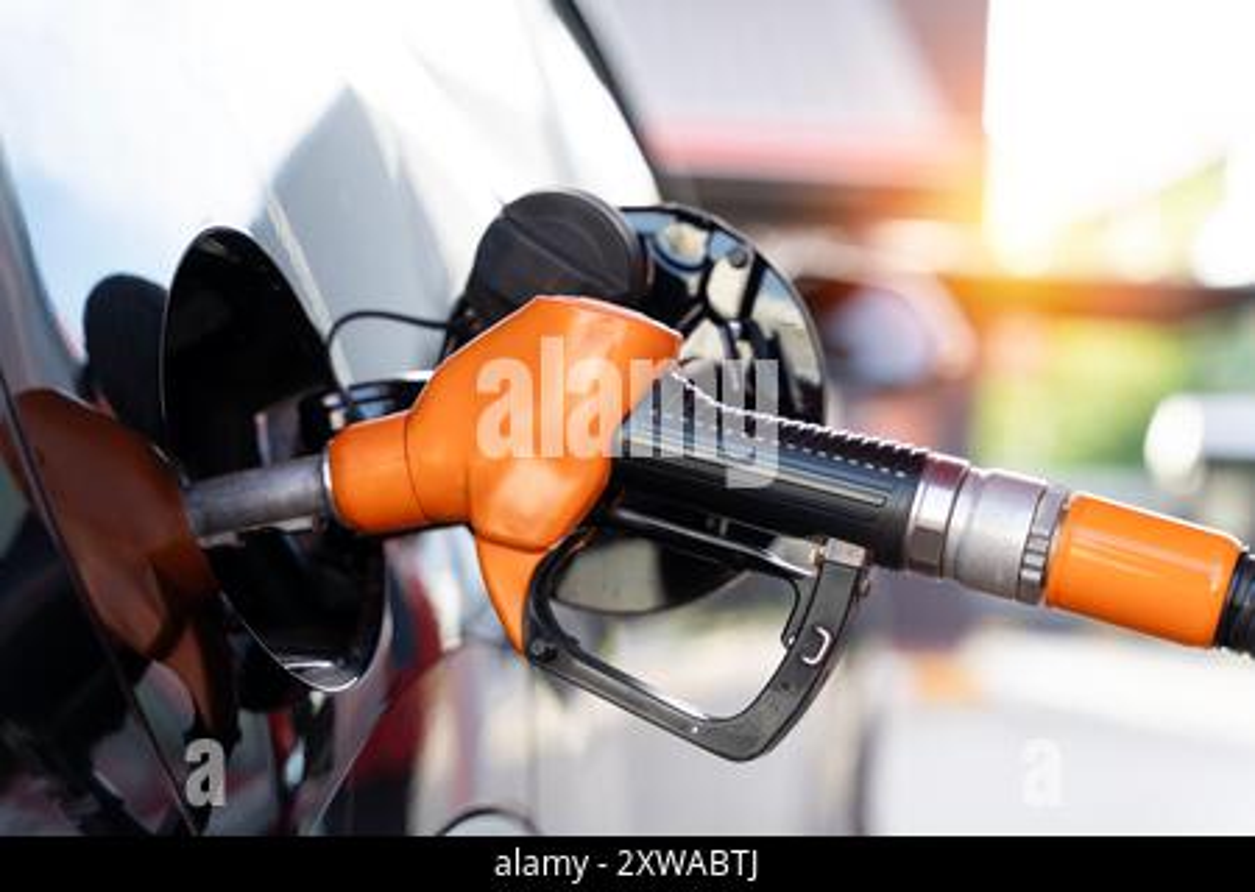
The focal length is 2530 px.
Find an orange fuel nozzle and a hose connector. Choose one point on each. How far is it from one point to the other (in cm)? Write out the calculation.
Orange fuel nozzle: pixel (506, 439), depth ≈ 92.1 cm
Hose connector: pixel (983, 528), depth ≈ 88.1 cm
Difference in the image plane ≈ 17.1 cm
Depth difference = 92.1 - 88.1 = 4.0 cm
Straight-line distance = sqrt(difference in the image plane^2 + depth difference^2) = sqrt(17.1^2 + 4.0^2) = 17.6 cm
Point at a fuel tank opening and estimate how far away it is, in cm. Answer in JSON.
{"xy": [252, 425], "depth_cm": 107.2}
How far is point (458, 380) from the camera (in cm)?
93.4
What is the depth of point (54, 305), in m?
0.879
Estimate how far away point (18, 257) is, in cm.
86.9
